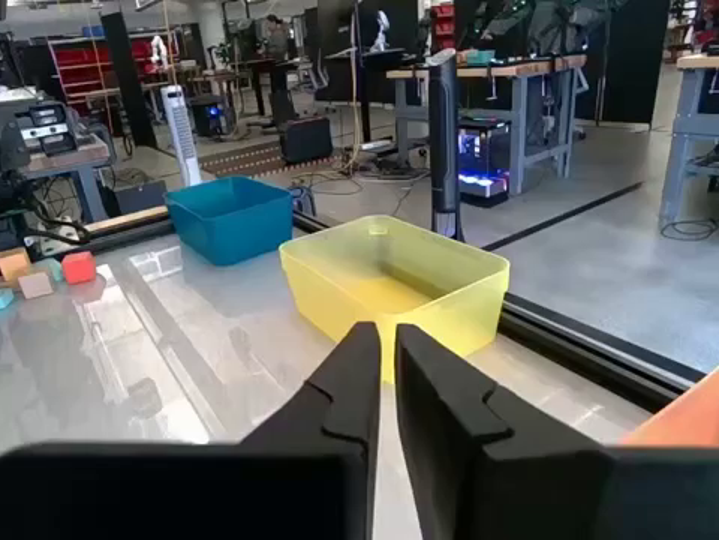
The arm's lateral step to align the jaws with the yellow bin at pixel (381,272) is 0.042 meters to the right.
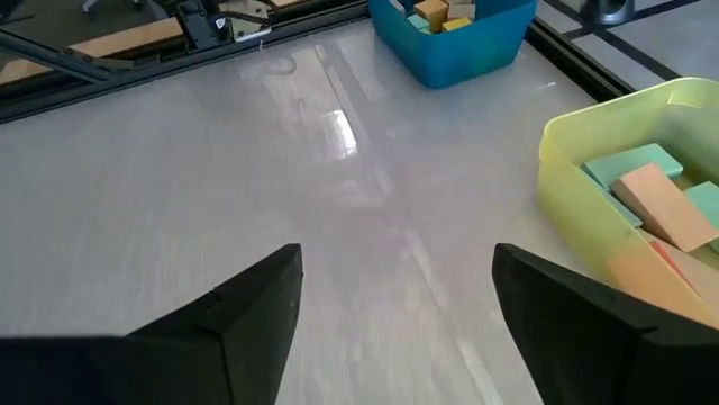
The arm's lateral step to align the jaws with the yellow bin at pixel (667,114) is 0.217 meters to the right.
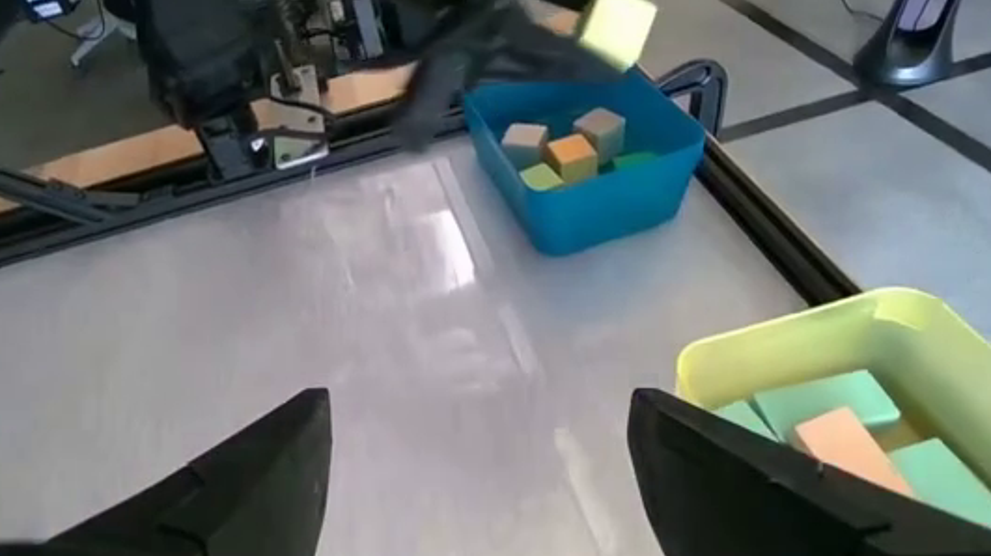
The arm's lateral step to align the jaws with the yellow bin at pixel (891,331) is 0.226 meters to the right.
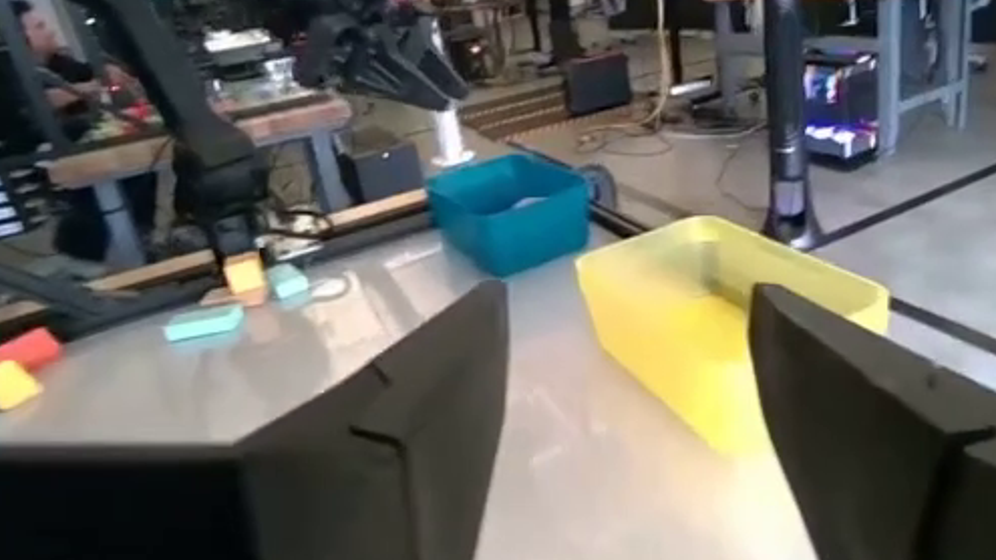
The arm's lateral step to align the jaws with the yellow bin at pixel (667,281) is 0.073 meters to the right.
